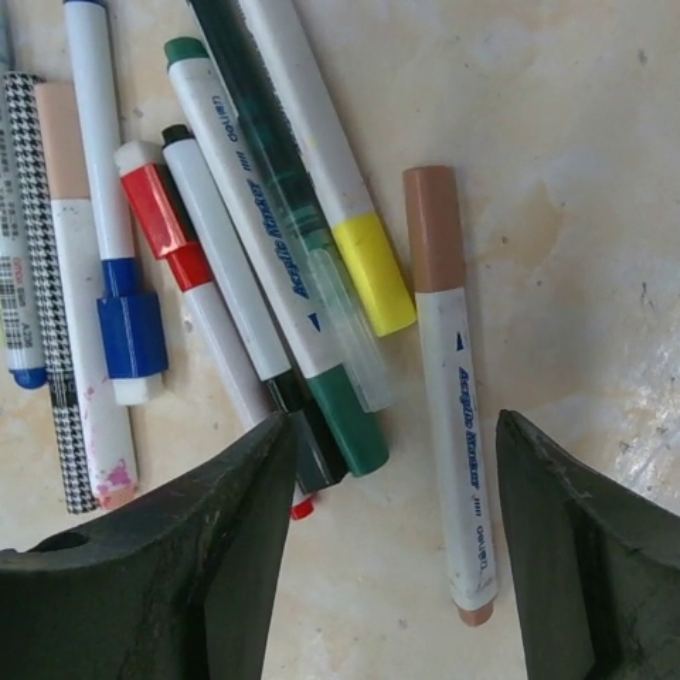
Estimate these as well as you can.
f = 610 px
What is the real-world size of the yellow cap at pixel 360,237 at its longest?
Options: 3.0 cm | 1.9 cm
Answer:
3.0 cm
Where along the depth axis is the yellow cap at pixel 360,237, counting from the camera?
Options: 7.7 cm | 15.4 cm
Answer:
15.4 cm
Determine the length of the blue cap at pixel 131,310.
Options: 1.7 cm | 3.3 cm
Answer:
3.3 cm
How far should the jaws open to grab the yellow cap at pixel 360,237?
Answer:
1.2 cm
